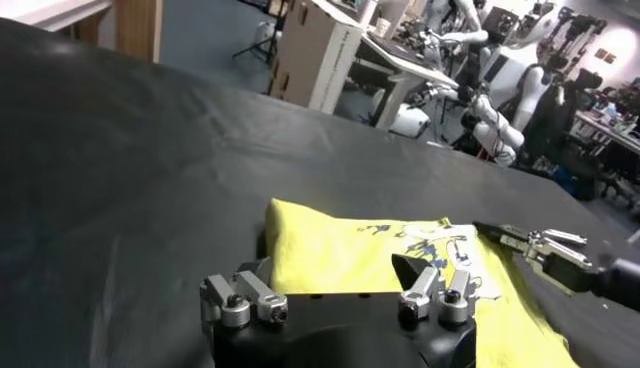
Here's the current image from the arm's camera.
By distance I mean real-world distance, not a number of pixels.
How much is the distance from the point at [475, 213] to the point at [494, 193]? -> Approximately 12.9 cm.
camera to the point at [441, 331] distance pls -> Approximately 14.6 cm.
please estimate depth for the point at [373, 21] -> Approximately 189.2 cm.
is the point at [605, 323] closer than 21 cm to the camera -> No.
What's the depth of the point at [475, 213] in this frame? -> Approximately 53.4 cm.
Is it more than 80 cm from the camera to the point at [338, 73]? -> Yes.
